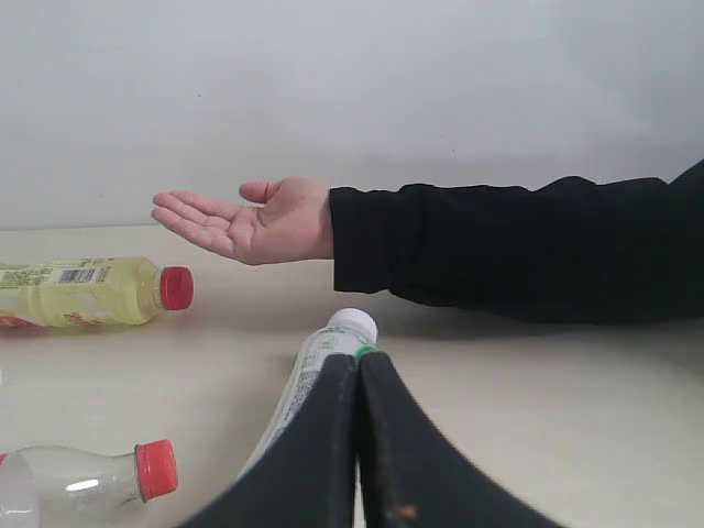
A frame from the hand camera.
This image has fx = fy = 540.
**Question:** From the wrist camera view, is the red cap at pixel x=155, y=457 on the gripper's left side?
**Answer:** Yep

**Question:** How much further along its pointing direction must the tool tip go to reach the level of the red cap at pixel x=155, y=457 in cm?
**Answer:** ~14.0 cm

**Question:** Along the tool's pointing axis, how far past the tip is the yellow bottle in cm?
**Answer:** ~33.5 cm

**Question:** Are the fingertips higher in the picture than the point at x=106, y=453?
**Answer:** Yep

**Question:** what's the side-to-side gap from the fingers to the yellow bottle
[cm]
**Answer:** Left 22.9 cm

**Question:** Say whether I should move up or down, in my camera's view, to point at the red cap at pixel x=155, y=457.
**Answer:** Down

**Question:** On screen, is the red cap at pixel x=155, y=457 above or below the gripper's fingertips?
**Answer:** Below

